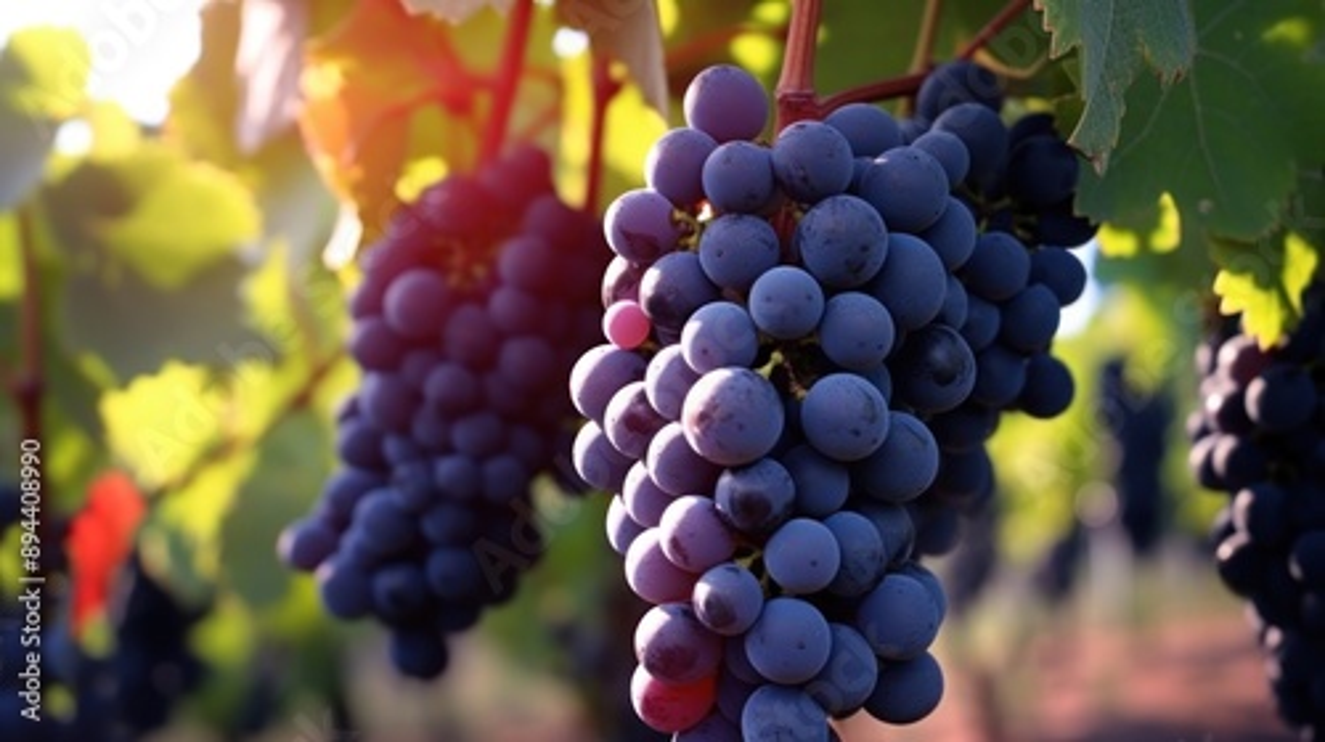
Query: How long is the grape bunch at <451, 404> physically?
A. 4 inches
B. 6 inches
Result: B.
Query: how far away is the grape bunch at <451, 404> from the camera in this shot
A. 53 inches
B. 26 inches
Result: B.
